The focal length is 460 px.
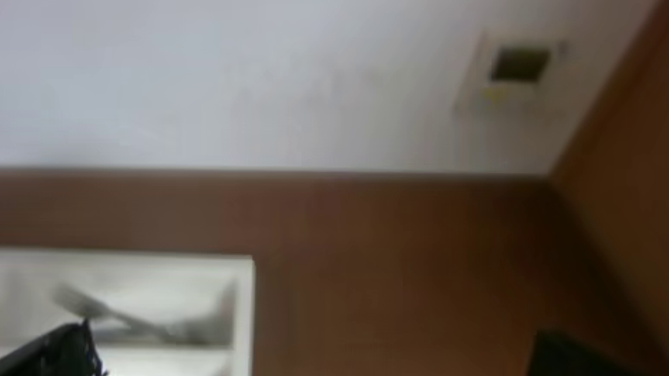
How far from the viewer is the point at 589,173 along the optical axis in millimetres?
755

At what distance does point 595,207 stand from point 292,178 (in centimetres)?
47.9

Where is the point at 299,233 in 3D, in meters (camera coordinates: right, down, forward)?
(-0.052, 0.064, 0.657)

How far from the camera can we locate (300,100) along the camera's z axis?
2.162ft

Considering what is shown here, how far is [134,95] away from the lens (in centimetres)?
61.0

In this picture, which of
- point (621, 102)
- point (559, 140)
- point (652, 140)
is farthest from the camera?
point (559, 140)

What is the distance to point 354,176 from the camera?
0.762m

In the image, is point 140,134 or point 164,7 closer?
point 164,7

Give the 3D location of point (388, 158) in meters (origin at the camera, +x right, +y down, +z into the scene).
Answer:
(0.087, -0.050, 0.766)

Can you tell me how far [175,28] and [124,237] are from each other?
0.924 ft

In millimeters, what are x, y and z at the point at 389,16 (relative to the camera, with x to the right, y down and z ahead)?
(70, -222, 590)

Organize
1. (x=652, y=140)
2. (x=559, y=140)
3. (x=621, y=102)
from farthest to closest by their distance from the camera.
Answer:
(x=559, y=140) > (x=621, y=102) > (x=652, y=140)

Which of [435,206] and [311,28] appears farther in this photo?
[435,206]

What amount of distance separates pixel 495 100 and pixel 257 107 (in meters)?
0.365

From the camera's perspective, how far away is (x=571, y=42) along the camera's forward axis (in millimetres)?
666

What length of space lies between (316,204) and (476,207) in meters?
0.265

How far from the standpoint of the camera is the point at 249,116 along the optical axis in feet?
2.179

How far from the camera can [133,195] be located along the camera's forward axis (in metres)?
0.654

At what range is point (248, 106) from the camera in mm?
652

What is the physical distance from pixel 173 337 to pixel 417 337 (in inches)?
11.44

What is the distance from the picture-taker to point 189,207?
2.148ft

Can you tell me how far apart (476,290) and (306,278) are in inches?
9.23

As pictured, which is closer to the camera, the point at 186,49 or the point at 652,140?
the point at 186,49
